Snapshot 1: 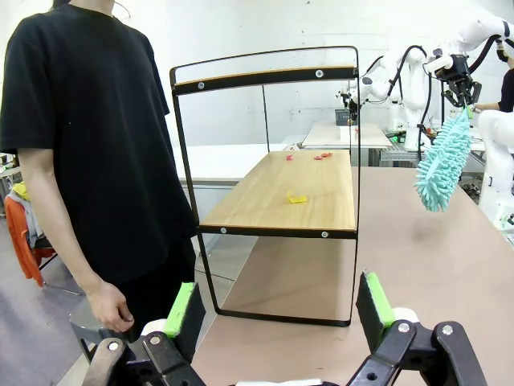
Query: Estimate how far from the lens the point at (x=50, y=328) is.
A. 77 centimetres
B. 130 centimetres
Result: B.
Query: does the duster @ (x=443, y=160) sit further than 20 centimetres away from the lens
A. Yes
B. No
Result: A.
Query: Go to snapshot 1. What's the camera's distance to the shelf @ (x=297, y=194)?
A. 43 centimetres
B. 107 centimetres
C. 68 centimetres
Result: A.
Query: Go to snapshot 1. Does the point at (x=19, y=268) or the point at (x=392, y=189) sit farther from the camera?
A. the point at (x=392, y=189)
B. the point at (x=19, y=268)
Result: B.
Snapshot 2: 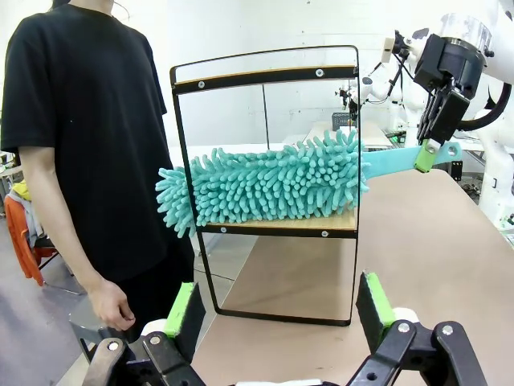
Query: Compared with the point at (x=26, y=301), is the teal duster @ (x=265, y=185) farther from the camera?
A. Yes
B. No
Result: B.
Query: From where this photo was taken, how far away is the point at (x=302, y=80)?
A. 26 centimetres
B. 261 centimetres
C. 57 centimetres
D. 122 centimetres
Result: A.
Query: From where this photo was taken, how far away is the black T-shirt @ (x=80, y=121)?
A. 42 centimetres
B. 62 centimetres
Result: A.
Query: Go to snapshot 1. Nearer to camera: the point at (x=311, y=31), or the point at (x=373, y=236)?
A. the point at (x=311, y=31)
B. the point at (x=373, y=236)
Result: B.
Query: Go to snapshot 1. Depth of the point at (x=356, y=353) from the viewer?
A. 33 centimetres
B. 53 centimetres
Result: A.
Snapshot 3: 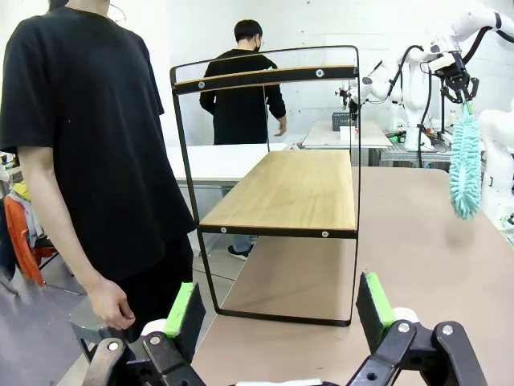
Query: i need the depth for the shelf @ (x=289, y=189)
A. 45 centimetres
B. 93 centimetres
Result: A.
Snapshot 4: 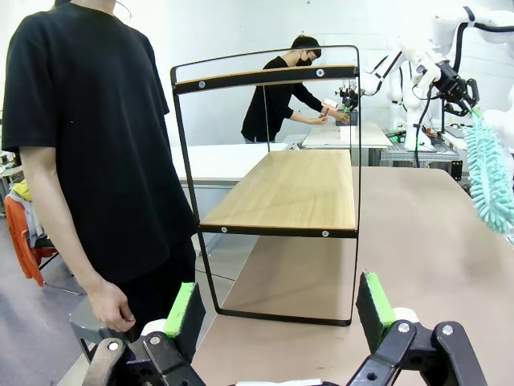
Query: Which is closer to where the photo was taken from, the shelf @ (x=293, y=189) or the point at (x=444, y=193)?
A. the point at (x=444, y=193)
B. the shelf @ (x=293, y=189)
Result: B.
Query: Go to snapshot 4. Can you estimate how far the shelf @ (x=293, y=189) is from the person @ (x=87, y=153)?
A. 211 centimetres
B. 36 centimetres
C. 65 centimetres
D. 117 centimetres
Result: B.
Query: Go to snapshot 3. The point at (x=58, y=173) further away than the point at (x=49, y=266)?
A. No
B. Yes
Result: A.
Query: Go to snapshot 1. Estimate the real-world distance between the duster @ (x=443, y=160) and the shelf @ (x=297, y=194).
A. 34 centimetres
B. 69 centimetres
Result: A.
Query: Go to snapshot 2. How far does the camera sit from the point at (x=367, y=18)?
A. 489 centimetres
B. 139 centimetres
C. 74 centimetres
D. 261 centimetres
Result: D.
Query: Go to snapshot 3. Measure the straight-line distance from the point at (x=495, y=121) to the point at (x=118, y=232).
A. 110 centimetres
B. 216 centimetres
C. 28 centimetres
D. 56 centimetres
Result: A.
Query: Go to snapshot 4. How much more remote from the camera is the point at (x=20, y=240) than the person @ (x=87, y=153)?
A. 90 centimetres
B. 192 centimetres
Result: A.
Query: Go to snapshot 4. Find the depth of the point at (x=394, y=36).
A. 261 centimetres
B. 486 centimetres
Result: A.
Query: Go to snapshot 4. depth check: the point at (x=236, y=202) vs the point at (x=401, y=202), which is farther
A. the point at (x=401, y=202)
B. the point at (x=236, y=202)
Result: A.
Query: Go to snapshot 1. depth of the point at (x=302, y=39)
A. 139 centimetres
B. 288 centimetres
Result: B.
